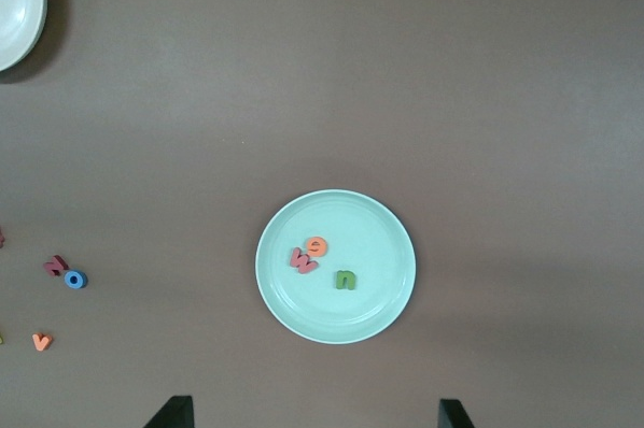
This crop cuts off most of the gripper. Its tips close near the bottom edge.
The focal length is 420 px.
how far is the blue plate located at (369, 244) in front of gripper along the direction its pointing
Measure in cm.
36.8
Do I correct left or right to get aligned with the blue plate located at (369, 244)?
right
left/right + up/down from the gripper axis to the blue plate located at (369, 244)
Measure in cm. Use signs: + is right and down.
[4.3, -3.2]
